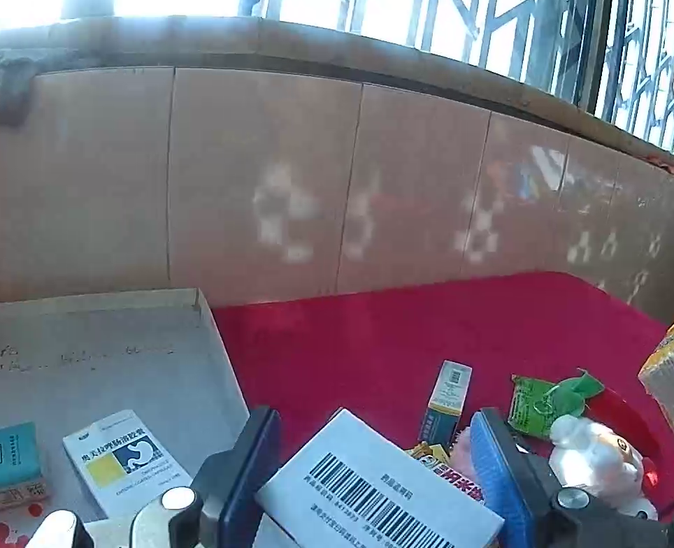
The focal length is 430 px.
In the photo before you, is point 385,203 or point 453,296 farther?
point 453,296

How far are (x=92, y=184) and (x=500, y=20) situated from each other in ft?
2.647

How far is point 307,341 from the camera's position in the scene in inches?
16.74

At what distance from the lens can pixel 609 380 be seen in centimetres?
39.8

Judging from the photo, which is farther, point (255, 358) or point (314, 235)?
point (314, 235)

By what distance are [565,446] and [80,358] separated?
401mm

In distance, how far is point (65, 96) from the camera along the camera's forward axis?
312 mm

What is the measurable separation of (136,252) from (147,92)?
0.516 ft

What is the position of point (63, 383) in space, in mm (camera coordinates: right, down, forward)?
(-236, 88, 305)

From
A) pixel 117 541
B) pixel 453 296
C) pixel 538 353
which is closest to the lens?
pixel 117 541

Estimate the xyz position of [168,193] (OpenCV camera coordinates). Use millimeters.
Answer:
(-166, -79, 396)

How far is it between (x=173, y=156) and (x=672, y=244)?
4.280 feet

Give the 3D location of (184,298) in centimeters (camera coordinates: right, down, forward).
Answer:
(-15.0, 2.3, 40.3)

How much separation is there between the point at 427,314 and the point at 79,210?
0.402 metres

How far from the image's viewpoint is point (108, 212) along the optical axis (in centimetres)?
37.4

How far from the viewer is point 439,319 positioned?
49.6 cm

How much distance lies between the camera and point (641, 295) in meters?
0.993

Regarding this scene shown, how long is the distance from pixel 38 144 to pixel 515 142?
0.593m

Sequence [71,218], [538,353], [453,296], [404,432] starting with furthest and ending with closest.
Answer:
[453,296]
[538,353]
[71,218]
[404,432]

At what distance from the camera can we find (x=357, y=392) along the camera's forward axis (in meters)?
0.360

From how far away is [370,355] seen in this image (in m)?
0.413

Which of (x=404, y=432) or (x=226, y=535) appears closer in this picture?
(x=226, y=535)

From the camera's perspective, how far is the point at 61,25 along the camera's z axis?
0.304 meters
